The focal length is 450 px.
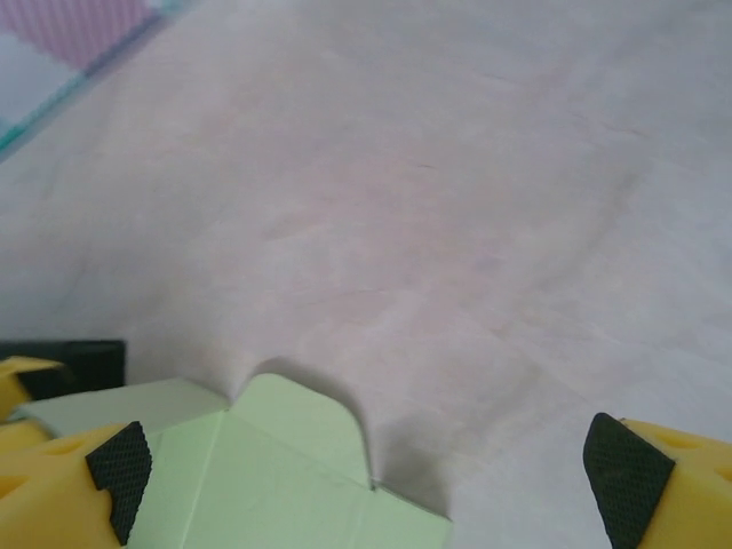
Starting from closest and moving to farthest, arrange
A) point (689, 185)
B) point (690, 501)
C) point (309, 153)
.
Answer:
point (690, 501)
point (689, 185)
point (309, 153)

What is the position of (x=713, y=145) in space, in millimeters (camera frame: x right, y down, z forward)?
(150, -56, 190)

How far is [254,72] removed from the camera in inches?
11.40

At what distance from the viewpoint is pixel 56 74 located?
1.198 feet

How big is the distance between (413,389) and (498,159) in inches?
4.85

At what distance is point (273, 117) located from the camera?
280 millimetres

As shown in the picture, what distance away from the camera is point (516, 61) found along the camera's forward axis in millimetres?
226

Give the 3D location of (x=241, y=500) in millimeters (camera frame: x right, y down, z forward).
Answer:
(-69, 130, 260)

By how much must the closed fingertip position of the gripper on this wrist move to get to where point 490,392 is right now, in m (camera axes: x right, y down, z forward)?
(0.060, 0.021, 0.121)

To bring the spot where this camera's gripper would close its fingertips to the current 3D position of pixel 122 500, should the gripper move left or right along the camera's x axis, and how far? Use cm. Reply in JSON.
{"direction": "left", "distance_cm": 4.7}

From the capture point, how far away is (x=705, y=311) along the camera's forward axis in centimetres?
18.5

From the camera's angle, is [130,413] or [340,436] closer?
[130,413]

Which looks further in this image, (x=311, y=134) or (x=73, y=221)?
(x=73, y=221)

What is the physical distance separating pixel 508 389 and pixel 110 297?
0.894ft

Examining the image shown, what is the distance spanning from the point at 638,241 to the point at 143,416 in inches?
9.51

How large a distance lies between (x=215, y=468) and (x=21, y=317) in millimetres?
218

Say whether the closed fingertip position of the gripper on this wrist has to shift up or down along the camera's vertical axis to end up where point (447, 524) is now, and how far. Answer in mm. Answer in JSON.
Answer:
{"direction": "down", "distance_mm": 84}

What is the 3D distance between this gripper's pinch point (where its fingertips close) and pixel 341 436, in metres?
0.157

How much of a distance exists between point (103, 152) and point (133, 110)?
0.131 feet

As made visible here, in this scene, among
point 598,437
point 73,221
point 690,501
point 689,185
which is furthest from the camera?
point 73,221

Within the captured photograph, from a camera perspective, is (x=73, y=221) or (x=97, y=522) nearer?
(x=97, y=522)

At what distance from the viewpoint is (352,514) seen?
233 millimetres

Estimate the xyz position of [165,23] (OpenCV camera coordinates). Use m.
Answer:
(-0.144, -0.186, 0.327)

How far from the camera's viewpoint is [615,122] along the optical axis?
0.674 ft

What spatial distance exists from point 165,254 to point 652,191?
0.926 ft

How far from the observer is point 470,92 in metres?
0.233

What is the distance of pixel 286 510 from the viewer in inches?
9.76
